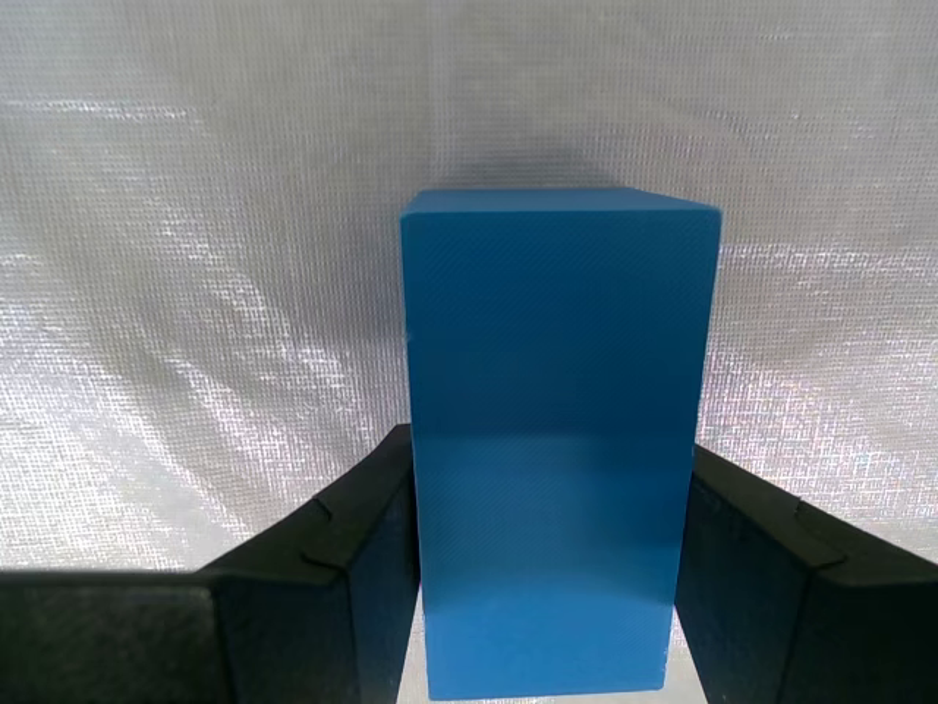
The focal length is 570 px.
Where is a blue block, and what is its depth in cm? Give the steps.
Position in the image: (556, 440)
Edges: (412, 446), (694, 443)
Span in pixels = √((694 − 412)² + (446 − 443)²) = 282 px
Real span ≈ 3.8 cm
Depth = focal length × real span / span in pixels = 570 × 3.8 / 282 = 7.7 cm
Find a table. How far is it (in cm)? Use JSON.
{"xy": [176, 220], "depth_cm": 10.9}
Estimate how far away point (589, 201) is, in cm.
7.9
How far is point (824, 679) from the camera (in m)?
0.056
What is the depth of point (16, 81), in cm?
10.0
